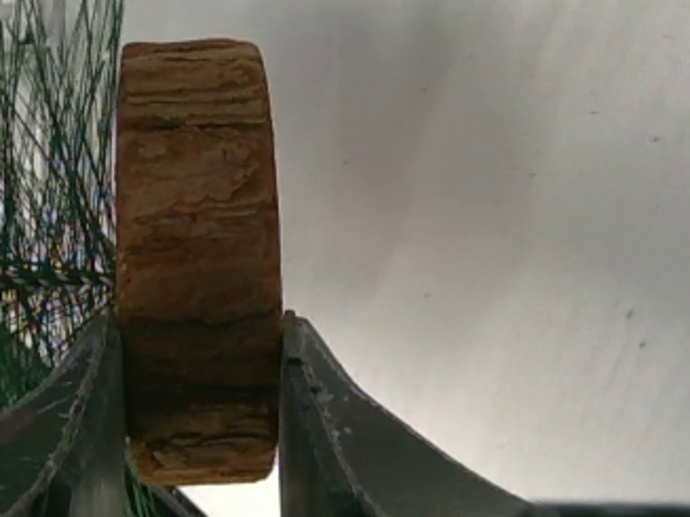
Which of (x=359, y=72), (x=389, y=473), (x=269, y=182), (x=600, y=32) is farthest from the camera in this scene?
(x=359, y=72)

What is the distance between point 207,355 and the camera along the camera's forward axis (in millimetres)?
128

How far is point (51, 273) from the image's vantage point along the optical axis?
16.2cm

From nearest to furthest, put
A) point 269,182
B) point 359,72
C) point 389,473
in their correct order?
point 389,473 → point 269,182 → point 359,72

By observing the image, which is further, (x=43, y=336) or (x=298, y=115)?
(x=298, y=115)

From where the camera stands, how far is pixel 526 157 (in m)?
0.175

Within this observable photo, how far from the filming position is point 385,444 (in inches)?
3.60

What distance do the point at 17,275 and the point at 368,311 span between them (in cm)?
8.8

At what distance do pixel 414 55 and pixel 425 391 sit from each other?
80mm

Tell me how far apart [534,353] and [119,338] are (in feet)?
0.314

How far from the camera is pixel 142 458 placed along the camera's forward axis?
136 mm

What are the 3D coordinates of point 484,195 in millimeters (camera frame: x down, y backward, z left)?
(-14, -183, -29)

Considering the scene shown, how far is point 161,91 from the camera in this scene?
13.0cm

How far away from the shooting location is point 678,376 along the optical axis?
168 mm

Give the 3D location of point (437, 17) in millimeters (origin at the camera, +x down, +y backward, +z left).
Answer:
(-52, -179, -20)

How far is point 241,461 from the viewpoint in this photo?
0.456ft

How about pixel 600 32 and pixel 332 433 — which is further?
pixel 600 32

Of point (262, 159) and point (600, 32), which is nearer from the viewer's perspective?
point (262, 159)

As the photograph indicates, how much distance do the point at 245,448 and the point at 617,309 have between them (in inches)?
3.17

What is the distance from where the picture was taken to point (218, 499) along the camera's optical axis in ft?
0.876

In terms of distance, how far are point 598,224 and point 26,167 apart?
11.5 cm

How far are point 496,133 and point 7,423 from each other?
12.0 centimetres

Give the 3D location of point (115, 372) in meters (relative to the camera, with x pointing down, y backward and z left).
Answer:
(0.016, -0.116, 0.033)
